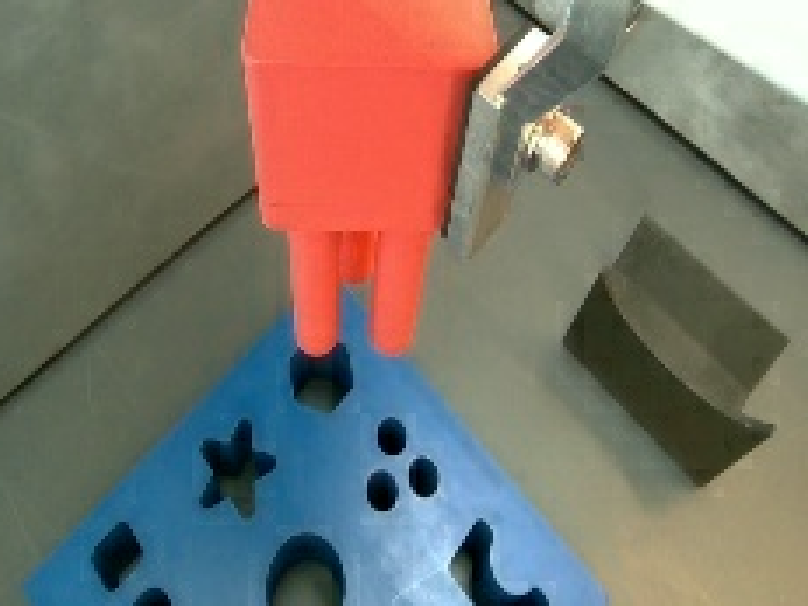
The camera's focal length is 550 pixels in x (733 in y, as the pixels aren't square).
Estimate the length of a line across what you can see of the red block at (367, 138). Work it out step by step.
Physical size ~ 4.8 cm
Opposite edges: (253, 151), (454, 129)
Size in the image = sqrt((454 - 253)**2 + (151 - 129)**2) = 202 px
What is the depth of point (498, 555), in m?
0.313
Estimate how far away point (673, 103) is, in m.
0.560
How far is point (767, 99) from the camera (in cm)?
56.8
